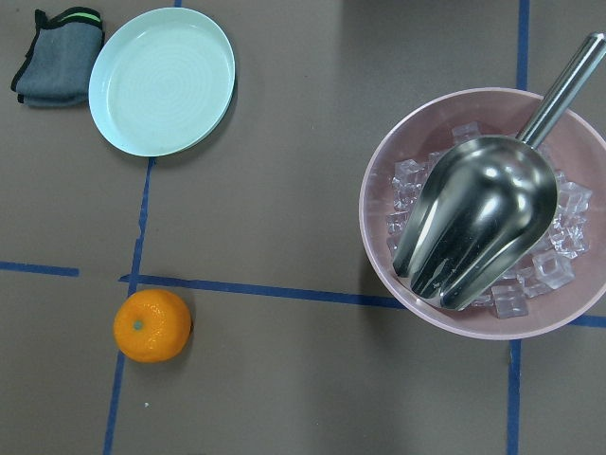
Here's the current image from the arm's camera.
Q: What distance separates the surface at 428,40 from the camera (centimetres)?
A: 47.3 centimetres
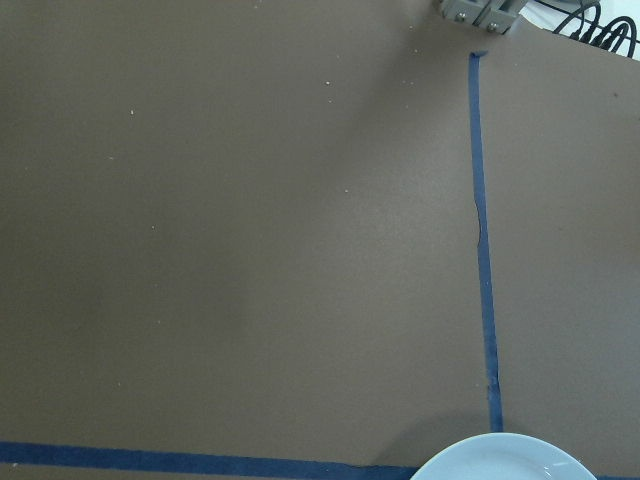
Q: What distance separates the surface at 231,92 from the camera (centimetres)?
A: 34.0 centimetres
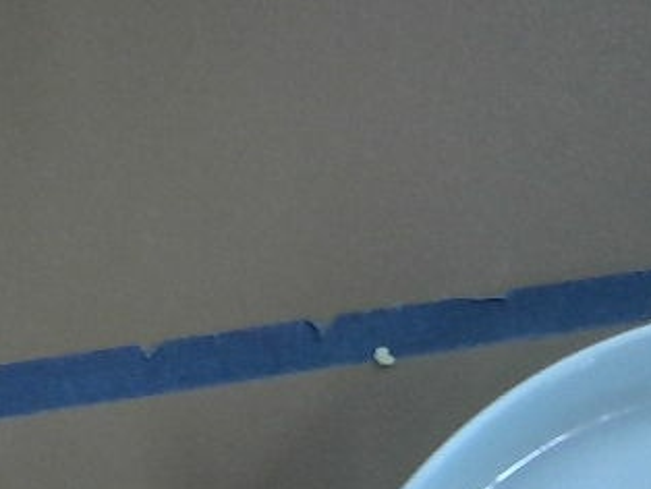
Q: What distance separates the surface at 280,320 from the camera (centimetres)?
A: 18.0 centimetres
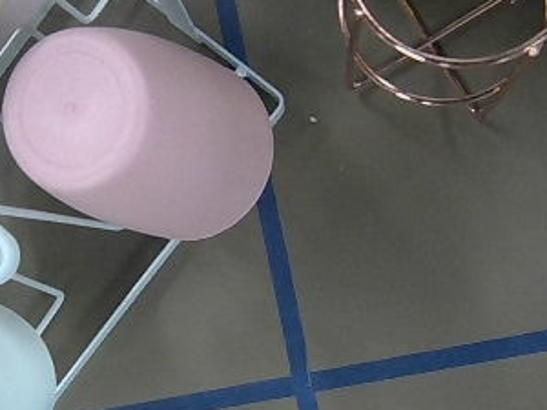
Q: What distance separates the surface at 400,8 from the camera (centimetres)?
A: 42.7 centimetres
